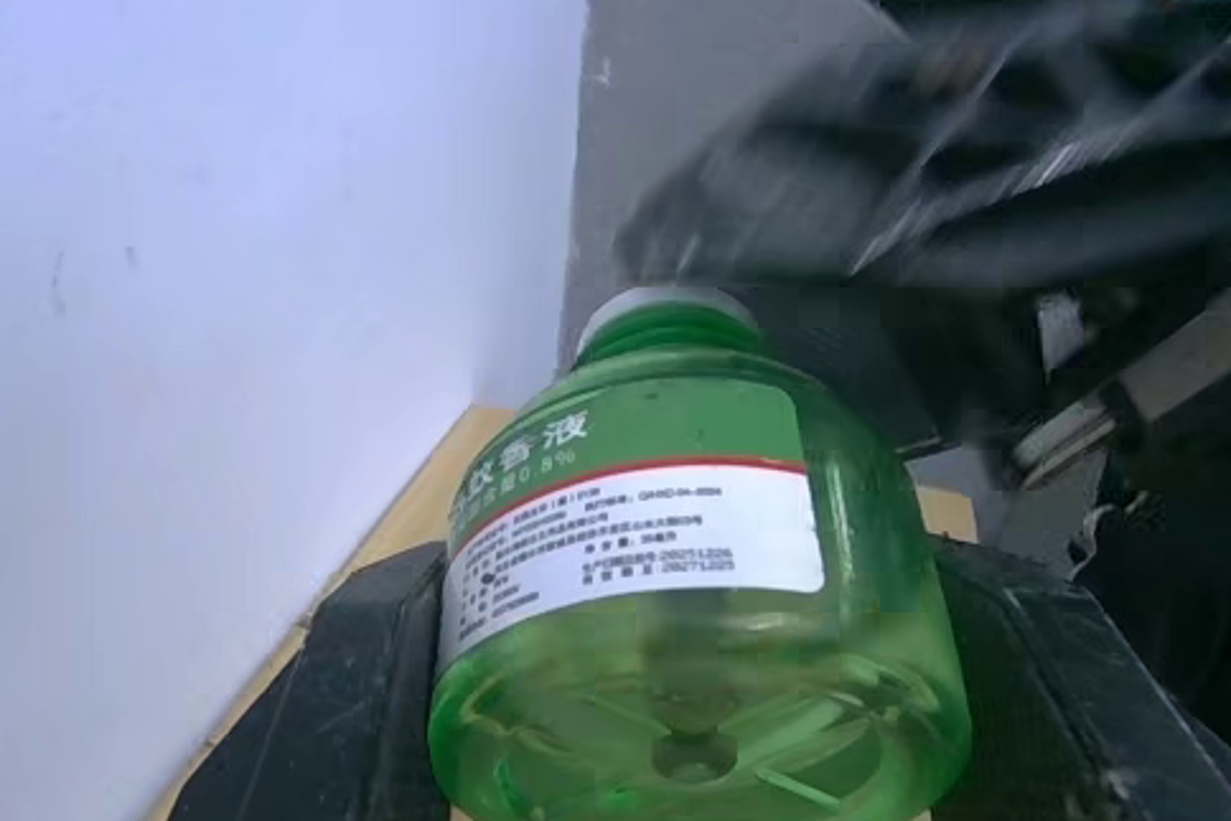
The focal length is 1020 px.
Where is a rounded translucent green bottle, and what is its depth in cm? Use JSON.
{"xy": [700, 669], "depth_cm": 6.6}
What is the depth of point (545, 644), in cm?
6.8
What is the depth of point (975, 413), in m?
0.112
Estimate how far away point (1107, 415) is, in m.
0.109
